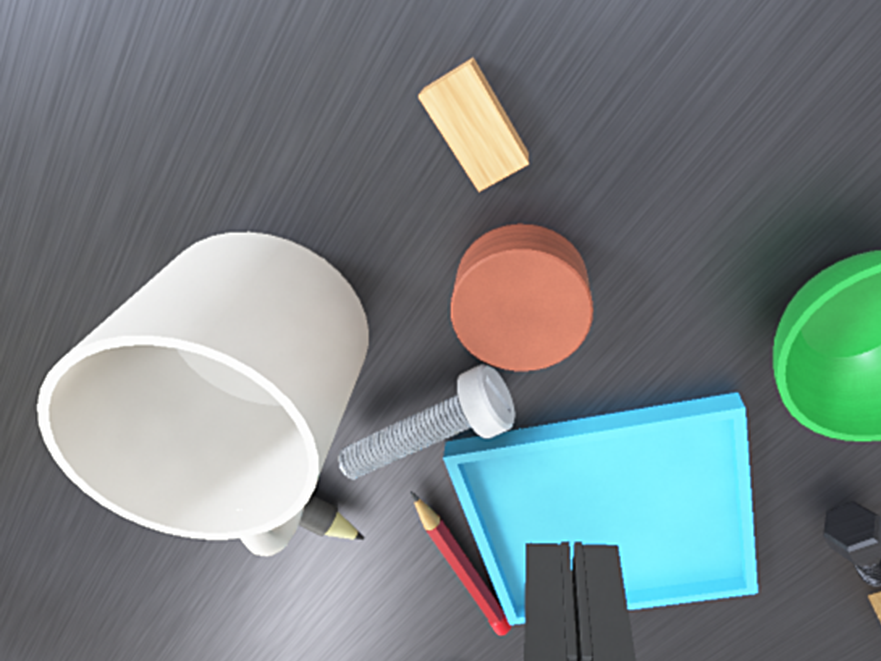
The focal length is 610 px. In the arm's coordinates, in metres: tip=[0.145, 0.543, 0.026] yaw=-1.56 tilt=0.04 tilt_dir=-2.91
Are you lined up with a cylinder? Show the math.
Cylinder: at (521, 298)
Spot straight below the gripper: (552, 313)
Error right in the picture ≈ -0.011 m
Error up in the picture ≈ 0.007 m
Picture right, in the arm's axes = (cos(yaw), sin(yaw)) = (cos(-1.56), sin(-1.56)) = (0.011, -1.000)
Picture up, in the arm's axes = (-sin(yaw), cos(yaw)) = (1.000, 0.011)
Move = error right * picture right + error up * picture up = -0.011 * (0.011, -1.000) + 0.007 * (1.000, 0.011) = (0.007, 0.011) m
Target = tip + move = (0.145, 0.543) + (0.007, 0.011) = (0.152, 0.554) m
Length of the move = sqrt(0.007^2 + 0.011^2) = 0.013 m
Lined up (within 0.02 m)? 0.013 < 0.02, so yes
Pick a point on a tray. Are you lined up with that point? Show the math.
Tray: at (618, 495)
Spot straight below the gripper: (552, 313)
Error right in the picture ≈ 0.039 m
Error up in the picture ≈ -0.122 m
Picture right, in the arm's axes = (cos(yaw), sin(yaw)) = (cos(-1.56), sin(-1.56)) = (0.011, -1.000)
Picture up, in the arm's axes = (-sin(yaw), cos(yaw)) = (1.000, 0.011)
Move = error right * picture right + error up * picture up = 0.039 * (0.011, -1.000) + (-0.122) * (1.000, 0.011) = (-0.122, -0.040) m
Target = tip + move = (0.145, 0.543) + (-0.122, -0.040) = (0.023, 0.503) m
Length of the move = sqrt((-0.122)^2 + (-0.040)^2) = 0.128 m
Lined up (within 0.02 m)? 0.128 >= 0.02, so no
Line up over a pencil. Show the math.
Pencil: at (463, 566)
Spot straight below the gripper: (552, 313)
Error right in the picture ≈ -0.043 m
Error up in the picture ≈ -0.172 m
Picture right, in the arm's axes = (cos(yaw), sin(yaw)) = (cos(-1.56), sin(-1.56)) = (0.011, -1.000)
Picture up, in the arm's axes = (-sin(yaw), cos(yaw)) = (1.000, 0.011)
Move = error right * picture right + error up * picture up = -0.043 * (0.011, -1.000) + (-0.172) * (1.000, 0.011) = (-0.172, 0.041) m
Target = tip + move = (0.145, 0.543) + (-0.172, 0.041) = (-0.027, 0.584) m
Length of the move = sqrt((-0.172)^2 + 0.041^2) = 0.177 m
Lined up already (within 0.02 m)? 0.177 >= 0.02, so no
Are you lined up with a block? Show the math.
Block: at (474, 125)
Spot straight below the gripper: (552, 313)
Error right in the picture ≈ -0.027 m
Error up in the picture ≈ 0.069 m
Picture right, in the arm's axes = (cos(yaw), sin(yaw)) = (cos(-1.56), sin(-1.56)) = (0.011, -1.000)
Picture up, in the arm's axes = (-sin(yaw), cos(yaw)) = (1.000, 0.011)
Move = error right * picture right + error up * picture up = -0.027 * (0.011, -1.000) + 0.069 * (1.000, 0.011) = (0.069, 0.028) m
Target = tip + move = (0.145, 0.543) + (0.069, 0.028) = (0.214, 0.571) m
Length of the move = sqrt(0.069^2 + 0.028^2) = 0.074 m
Lined up (within 0.02 m)? 0.074 >= 0.02, so no
